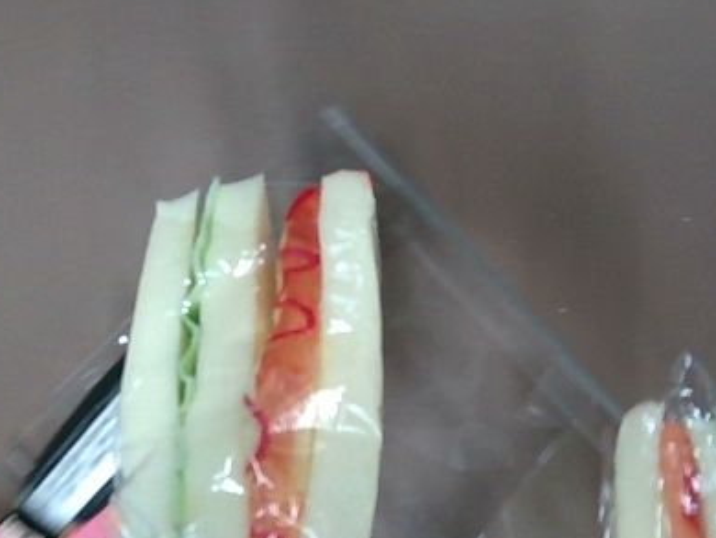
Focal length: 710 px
How far is the surface at column 369, row 496 located from the sandwich near column 254, row 452?
Answer:
2.0 centimeters
Depth reading at the sandwich near column 254, row 452?
Answer:
11.2 centimeters
The surface at column 441, row 245 — depth?
Answer:
36.6 centimeters
Please report the distance between the lens and the surface at column 26, row 500.
Answer:
23.0 centimeters
Camera-to-surface at column 136, row 118 range?
Answer:
35.6 centimeters
The surface at column 74, row 0 and the surface at column 369, row 496: which of them is farther from the lens?
Answer:
The surface at column 74, row 0
